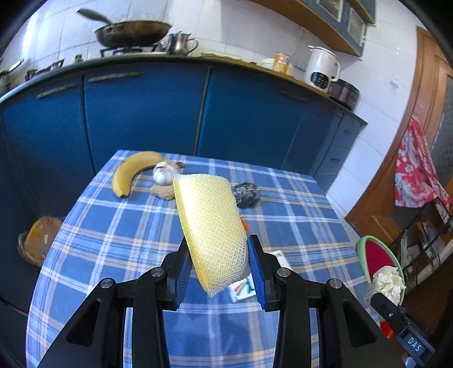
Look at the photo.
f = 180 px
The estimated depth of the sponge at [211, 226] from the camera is 108 mm.
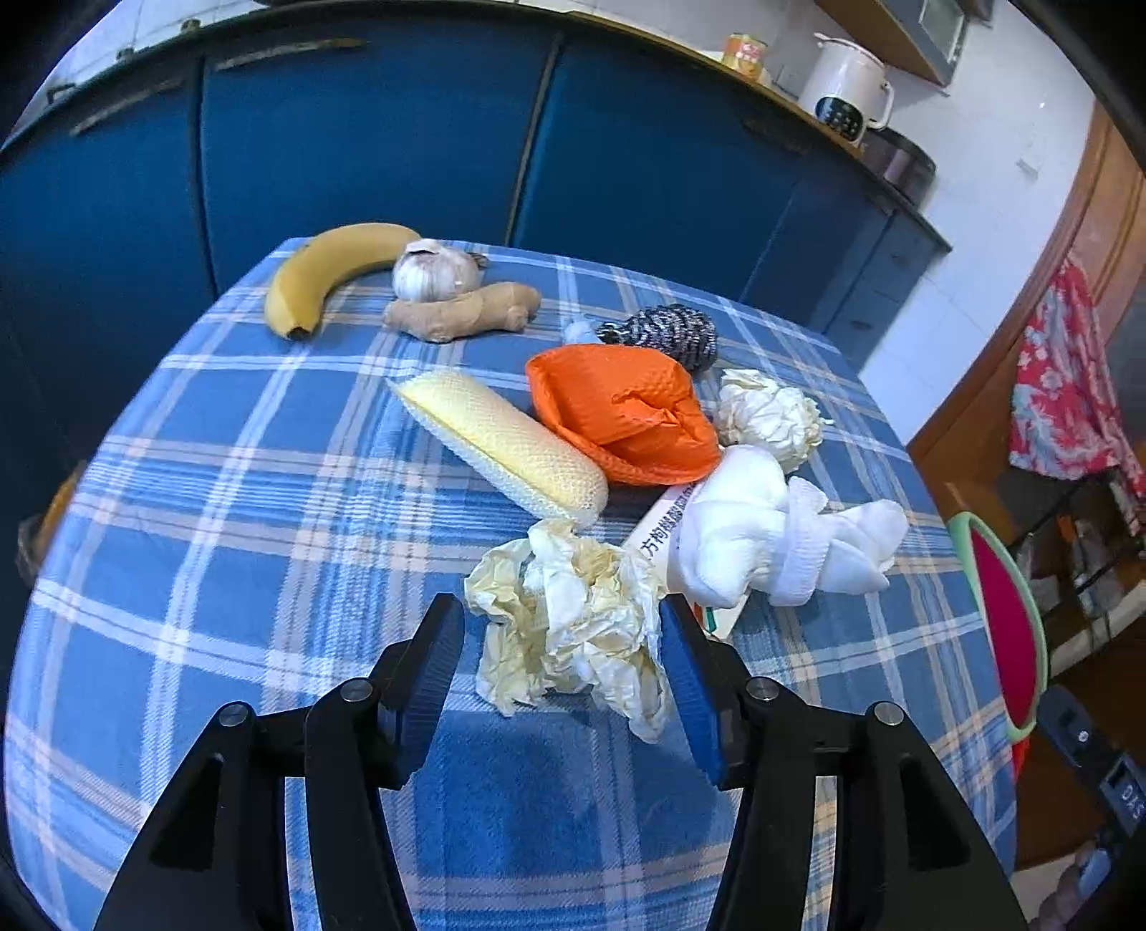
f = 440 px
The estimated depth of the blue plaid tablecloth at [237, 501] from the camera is 142 mm.
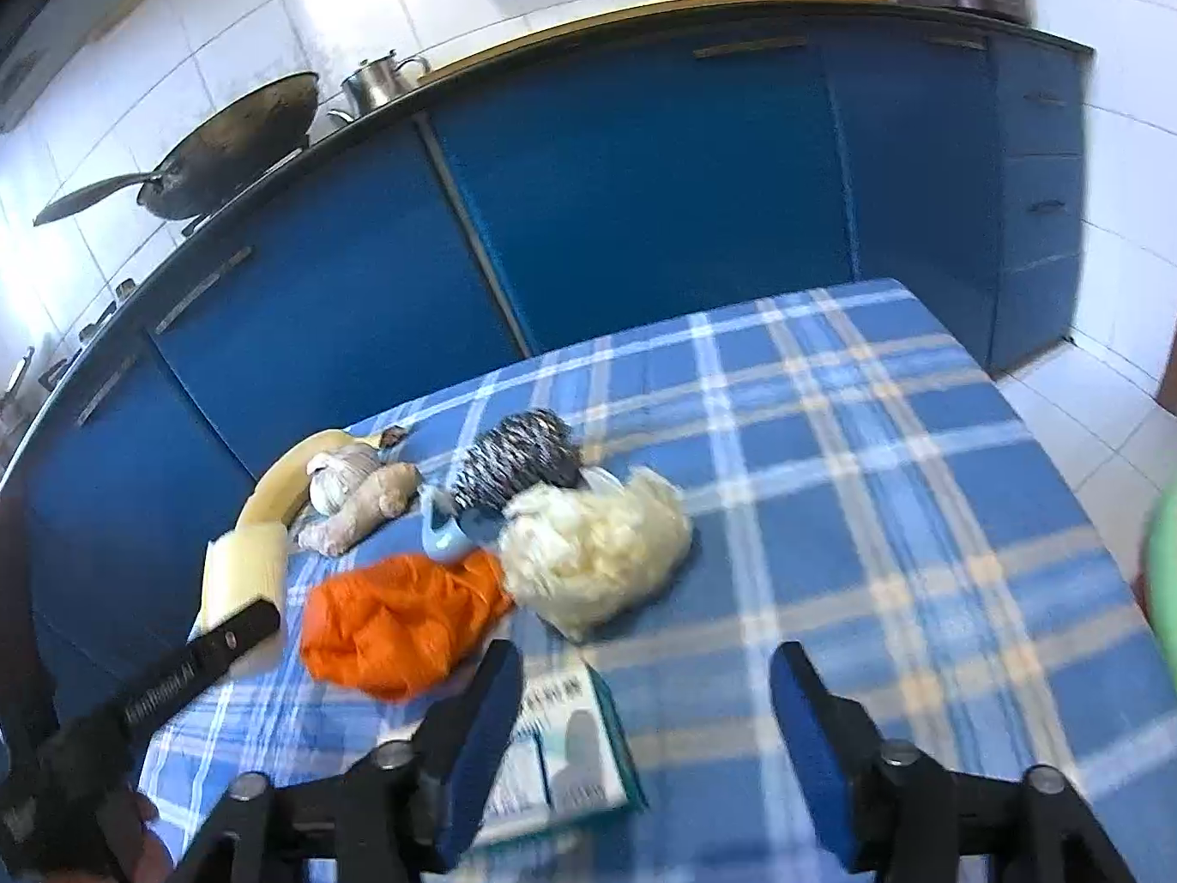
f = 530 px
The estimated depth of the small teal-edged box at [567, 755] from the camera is 144 mm.
